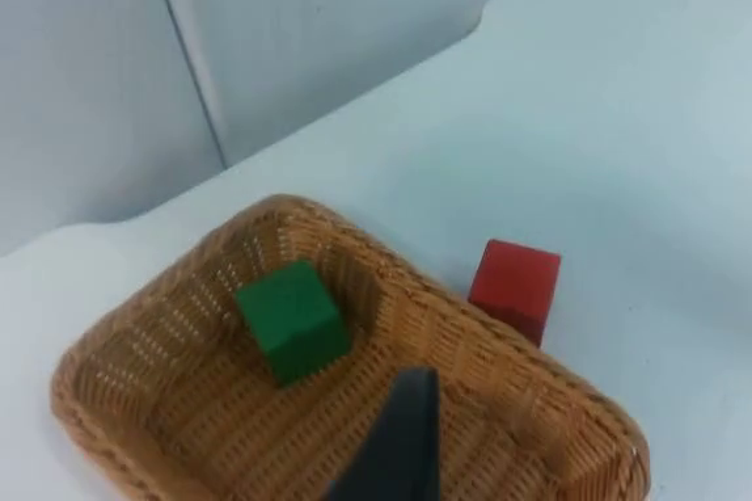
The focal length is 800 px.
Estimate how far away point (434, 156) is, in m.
0.63
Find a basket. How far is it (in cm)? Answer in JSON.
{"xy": [550, 398], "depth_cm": 44.2}
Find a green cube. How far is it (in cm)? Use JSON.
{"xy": [295, 321], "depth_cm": 46.8}
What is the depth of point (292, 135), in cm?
65.2
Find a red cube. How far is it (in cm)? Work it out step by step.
Location: (514, 285)
Opposite edges: (473, 281), (551, 301)
Size in the image = sqrt((551 - 473)**2 + (301 - 281)**2) = 81 px
Real size ~ 4.9 cm
Distance from the camera = focal length * real size / size in the image = 800 * 4.9 / 81 = 48.4 cm
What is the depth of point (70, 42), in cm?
51.3
